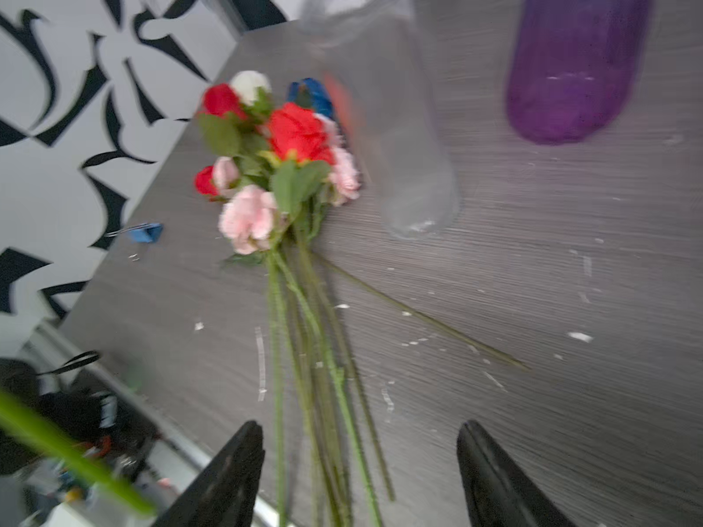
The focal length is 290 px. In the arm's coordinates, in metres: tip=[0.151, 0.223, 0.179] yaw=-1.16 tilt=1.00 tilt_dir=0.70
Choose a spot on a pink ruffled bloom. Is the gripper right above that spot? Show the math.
Pink ruffled bloom: at (227, 174)
Where the gripper would land: (449, 427)
Error right in the image: about -0.237 m
Error up in the image: about 0.282 m
Image right, in the arm's axes = (cos(yaw), sin(yaw)) = (cos(-1.16), sin(-1.16)) = (0.399, -0.917)
Image up, in the arm's axes = (-sin(yaw), cos(yaw)) = (0.917, 0.399)
Move = error right * image right + error up * image up = -0.237 * (0.399, -0.917) + 0.282 * (0.917, 0.399) = (0.164, 0.330) m
Goal = tip + move = (0.151, 0.223) + (0.164, 0.330) = (0.315, 0.553) m
Distance to move = sqrt(0.164^2 + 0.330^2) = 0.369 m
Lined up (within 0.02 m)? 0.369 >= 0.02, so no
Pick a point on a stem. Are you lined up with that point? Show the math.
Stem: at (402, 306)
Where the gripper would land: (449, 427)
Error right in the image: about -0.030 m
Error up in the image: about 0.100 m
Image right, in the arm's axes = (cos(yaw), sin(yaw)) = (cos(-1.16), sin(-1.16)) = (0.399, -0.917)
Image up, in the arm's axes = (-sin(yaw), cos(yaw)) = (0.917, 0.399)
Move = error right * image right + error up * image up = -0.030 * (0.399, -0.917) + 0.100 * (0.917, 0.399) = (0.080, 0.067) m
Goal = tip + move = (0.151, 0.223) + (0.080, 0.067) = (0.231, 0.290) m
Distance to move = sqrt(0.080^2 + 0.067^2) = 0.104 m
Lined up (within 0.02 m)? 0.104 >= 0.02, so no
